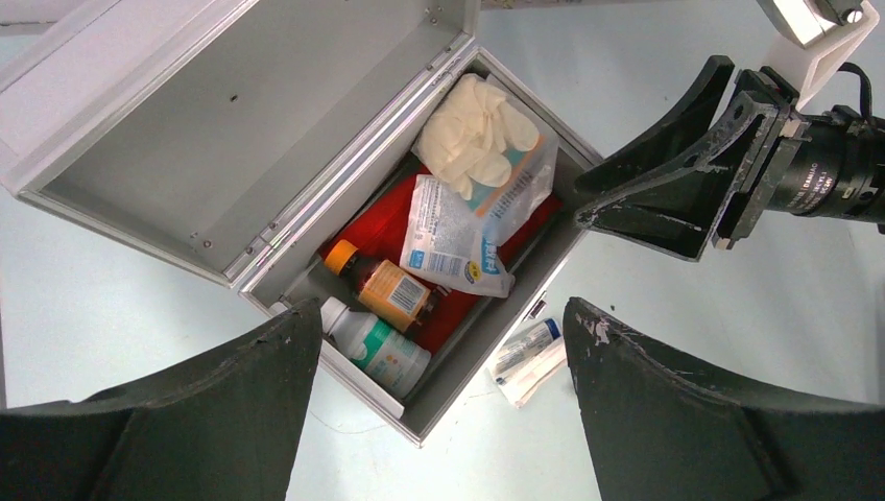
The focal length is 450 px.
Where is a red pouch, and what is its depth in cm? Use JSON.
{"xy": [376, 230], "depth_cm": 39.7}
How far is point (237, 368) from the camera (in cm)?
8.9
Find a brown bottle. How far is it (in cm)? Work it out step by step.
Pixel: (398, 297)
Opposite edges: (332, 248), (423, 317)
Span in the image = √((423 − 332)² + (317 − 248)²) = 114 px
Physical span ≈ 9.6 cm
Depth = focal length × physical span ÷ span in the image = 450 × 9.6 ÷ 114 = 37.9 cm
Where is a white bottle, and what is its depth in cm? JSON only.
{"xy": [388, 357], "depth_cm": 36.6}
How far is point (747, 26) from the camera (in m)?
0.547
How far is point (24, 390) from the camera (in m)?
0.361
